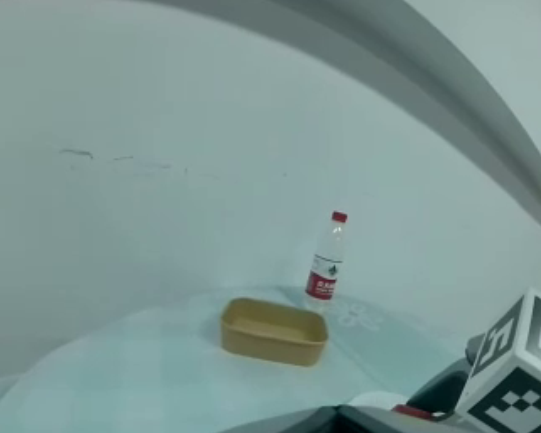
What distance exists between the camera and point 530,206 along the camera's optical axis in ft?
3.265

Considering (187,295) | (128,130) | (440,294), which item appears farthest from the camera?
(440,294)

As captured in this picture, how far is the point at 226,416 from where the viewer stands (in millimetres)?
214

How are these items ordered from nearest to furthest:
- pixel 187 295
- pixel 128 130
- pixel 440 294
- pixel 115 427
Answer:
pixel 115 427 → pixel 128 130 → pixel 187 295 → pixel 440 294

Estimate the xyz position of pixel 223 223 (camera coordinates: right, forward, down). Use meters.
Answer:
(-0.110, 0.610, 0.014)

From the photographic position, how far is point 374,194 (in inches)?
28.03

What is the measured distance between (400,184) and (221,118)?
53.2cm

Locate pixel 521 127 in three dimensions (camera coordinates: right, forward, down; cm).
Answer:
(84.5, 65.3, -38.7)

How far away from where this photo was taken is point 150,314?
0.395m

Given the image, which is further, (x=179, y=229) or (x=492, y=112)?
(x=492, y=112)

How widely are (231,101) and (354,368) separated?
596 mm

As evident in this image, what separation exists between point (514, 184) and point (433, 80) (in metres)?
0.731

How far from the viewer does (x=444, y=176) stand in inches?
30.72

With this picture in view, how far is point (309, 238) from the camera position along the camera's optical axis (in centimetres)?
67.3

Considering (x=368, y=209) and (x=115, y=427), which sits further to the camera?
(x=368, y=209)

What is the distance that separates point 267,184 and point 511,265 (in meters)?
1.413

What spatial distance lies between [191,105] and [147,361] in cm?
50.2

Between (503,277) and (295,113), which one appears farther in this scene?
(503,277)

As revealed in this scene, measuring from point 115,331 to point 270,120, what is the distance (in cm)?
52.4

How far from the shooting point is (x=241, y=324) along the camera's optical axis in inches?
16.11

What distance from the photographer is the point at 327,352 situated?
37.2cm

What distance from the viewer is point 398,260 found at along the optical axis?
30.28 inches

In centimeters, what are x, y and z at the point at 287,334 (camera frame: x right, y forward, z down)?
(2.4, 40.7, 20.2)
